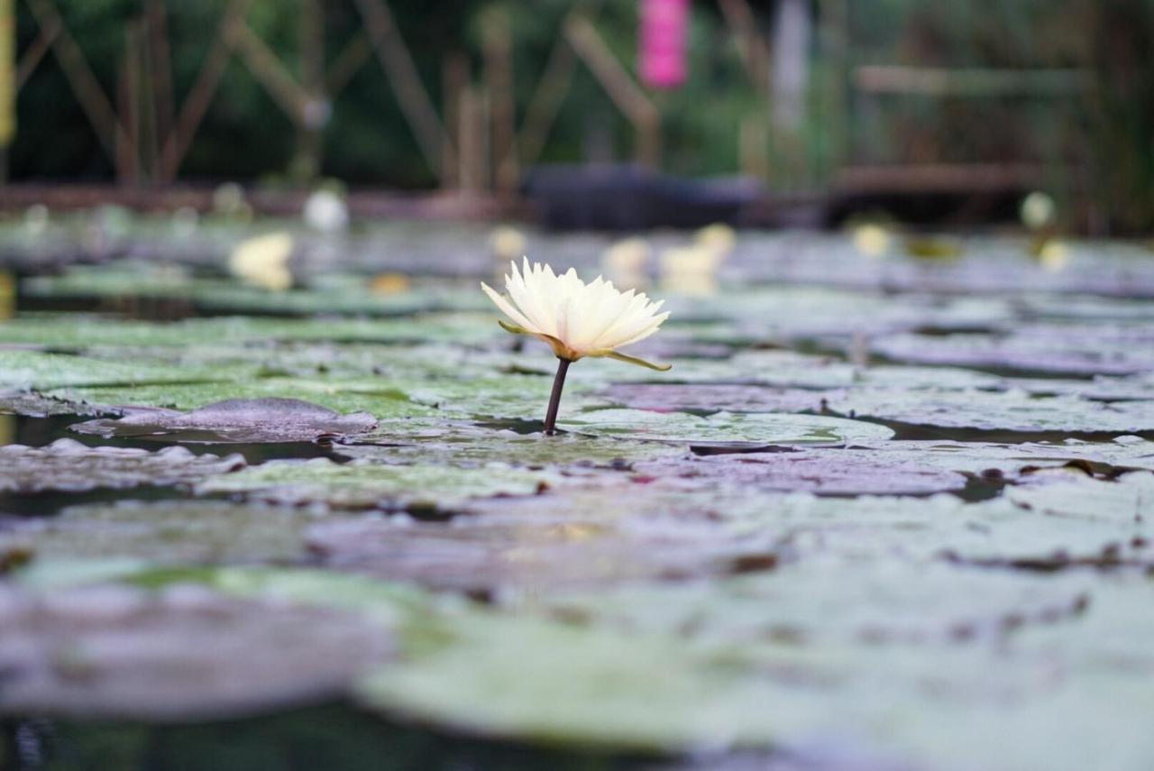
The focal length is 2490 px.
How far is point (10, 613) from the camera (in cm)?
136.1
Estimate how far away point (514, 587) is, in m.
1.452
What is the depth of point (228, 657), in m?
1.312
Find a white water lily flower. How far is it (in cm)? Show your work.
Position in the image: (576, 313)
Opposite edges: (481, 288), (654, 331)
Apparent size = √((654 − 481)² + (331 − 288)²) = 178 px
Real size ≈ 13.6 cm
Distance from the camera = focal length × real size / apparent size = 2490 × 13.6 / 178 = 190.2 cm
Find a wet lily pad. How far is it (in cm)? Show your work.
Position in the image: (531, 552)
Opposite edges: (309, 545), (773, 559)
Apparent size = √((773 − 309)² + (559 − 545)²) = 464 px
Real size ≈ 28.4 cm
Distance from the camera = focal length × real size / apparent size = 2490 × 28.4 / 464 = 152.4 cm
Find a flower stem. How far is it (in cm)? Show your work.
Position in the image: (555, 397)
Opposite edges: (547, 435), (563, 359)
Apparent size = √((563 − 547)² + (435 − 359)²) = 78 px
Real size ≈ 6.1 cm
Distance from the camera = focal length × real size / apparent size = 2490 × 6.1 / 78 = 194.7 cm
